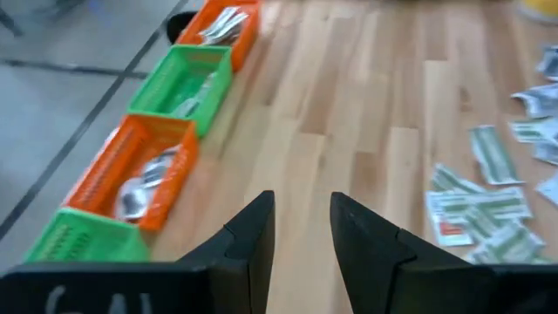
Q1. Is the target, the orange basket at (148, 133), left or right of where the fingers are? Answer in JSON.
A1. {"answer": "left"}

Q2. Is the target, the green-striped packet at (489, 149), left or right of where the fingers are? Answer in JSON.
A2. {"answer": "right"}

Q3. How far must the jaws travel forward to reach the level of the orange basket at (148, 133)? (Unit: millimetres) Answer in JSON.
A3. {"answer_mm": 310}

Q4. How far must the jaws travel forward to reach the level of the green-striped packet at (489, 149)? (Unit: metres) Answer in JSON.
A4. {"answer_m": 0.233}

